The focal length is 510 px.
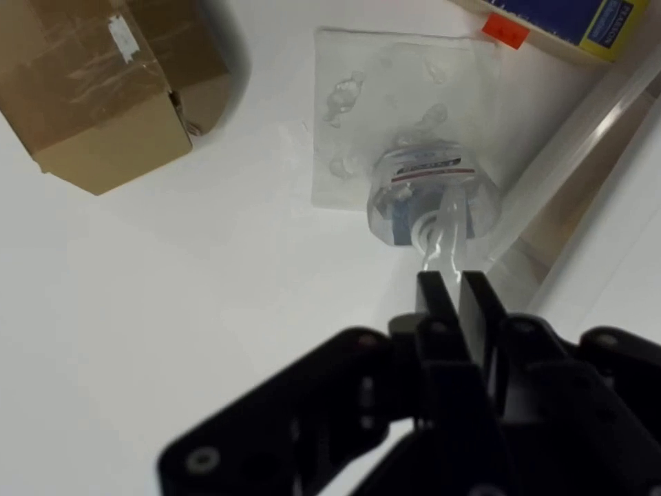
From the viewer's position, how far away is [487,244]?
0.878ft

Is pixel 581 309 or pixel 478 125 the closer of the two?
pixel 581 309

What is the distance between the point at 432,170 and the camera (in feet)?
0.924

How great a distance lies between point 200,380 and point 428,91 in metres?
0.315

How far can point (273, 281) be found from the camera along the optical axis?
416 mm

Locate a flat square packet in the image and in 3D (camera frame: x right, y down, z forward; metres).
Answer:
(354, 103), at (0.017, -0.101, 0.354)

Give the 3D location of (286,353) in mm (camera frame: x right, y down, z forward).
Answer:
(-38, 91, 441)

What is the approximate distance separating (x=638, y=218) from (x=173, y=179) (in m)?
0.312

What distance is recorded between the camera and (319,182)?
0.380 meters

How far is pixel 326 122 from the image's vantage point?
1.187 ft

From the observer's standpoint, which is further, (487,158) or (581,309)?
(487,158)

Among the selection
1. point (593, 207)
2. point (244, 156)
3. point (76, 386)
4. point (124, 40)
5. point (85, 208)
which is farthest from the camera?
point (76, 386)

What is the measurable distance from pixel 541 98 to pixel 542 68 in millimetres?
20

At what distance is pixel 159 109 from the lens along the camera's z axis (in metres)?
0.313

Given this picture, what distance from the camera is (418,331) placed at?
126 millimetres

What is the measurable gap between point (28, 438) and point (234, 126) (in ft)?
1.239

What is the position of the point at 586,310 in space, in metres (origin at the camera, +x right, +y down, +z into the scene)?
(0.133, 0.033, 0.257)

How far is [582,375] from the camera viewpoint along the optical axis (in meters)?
0.097
